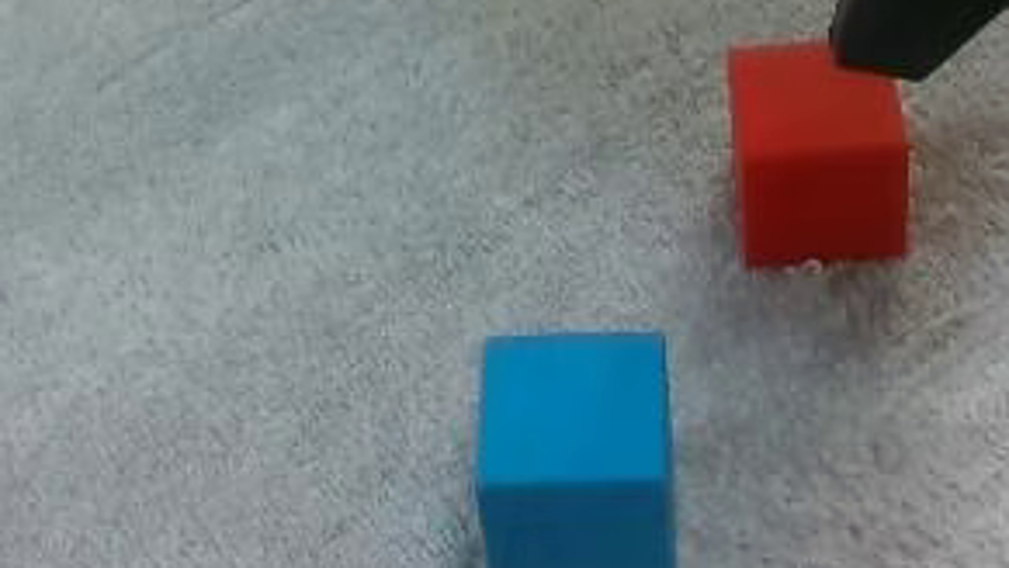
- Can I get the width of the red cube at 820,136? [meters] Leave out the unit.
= 0.039
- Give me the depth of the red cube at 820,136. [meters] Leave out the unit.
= 0.485
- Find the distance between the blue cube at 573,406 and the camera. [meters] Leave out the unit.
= 0.433
